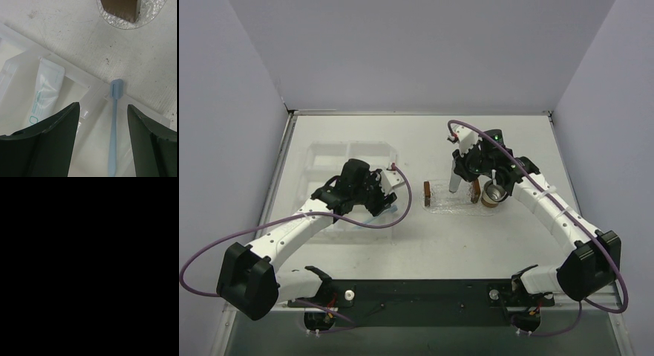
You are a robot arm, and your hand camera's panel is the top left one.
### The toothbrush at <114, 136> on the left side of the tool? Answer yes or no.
No

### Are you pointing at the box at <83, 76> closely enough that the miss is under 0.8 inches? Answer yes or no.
No

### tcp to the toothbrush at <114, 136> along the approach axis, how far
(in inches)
Still 0.8 inches.

